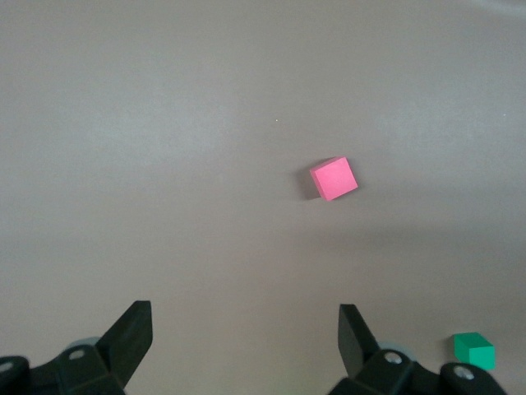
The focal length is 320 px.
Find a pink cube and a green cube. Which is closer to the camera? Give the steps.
Pink cube: pixel (333, 177), depth ≈ 55.6 cm
Green cube: pixel (473, 350), depth ≈ 61.4 cm
Depths: 55.6 < 61.4
Closer: pink cube
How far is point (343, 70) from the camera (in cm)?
58.9
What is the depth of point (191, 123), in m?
0.599
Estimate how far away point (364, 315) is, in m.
0.655
